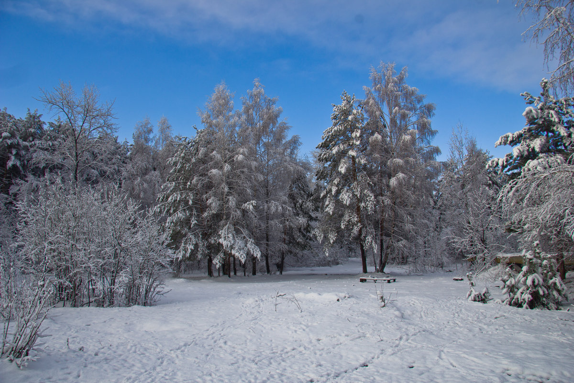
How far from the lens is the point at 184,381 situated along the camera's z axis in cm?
401

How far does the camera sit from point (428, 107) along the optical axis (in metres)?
19.2

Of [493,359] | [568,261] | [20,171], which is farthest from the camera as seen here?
[20,171]

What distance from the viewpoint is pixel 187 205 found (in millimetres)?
19141

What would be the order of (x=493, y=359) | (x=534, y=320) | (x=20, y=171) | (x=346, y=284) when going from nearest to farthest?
(x=493, y=359), (x=534, y=320), (x=346, y=284), (x=20, y=171)

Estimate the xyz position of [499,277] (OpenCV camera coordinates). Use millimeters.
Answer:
(7073, 2856, 10070)

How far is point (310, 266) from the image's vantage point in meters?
30.2

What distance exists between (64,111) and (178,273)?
40.9ft

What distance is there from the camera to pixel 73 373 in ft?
13.0

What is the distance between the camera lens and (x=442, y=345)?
542 centimetres

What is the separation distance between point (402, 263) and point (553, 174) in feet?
70.3

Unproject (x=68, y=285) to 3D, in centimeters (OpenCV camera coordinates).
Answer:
(-596, 256, 825)

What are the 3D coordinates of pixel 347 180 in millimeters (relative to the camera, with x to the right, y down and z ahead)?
(3689, -685, 18453)

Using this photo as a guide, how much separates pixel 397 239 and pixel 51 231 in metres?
16.7

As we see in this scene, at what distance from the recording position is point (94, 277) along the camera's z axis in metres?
8.14

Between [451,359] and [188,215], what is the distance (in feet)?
53.0

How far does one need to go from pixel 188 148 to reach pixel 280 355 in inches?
656

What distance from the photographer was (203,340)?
5648 mm

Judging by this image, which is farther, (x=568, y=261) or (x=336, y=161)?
(x=336, y=161)

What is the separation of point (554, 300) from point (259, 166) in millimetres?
15632

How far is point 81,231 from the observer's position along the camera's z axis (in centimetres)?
849

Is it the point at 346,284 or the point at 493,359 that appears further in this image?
the point at 346,284
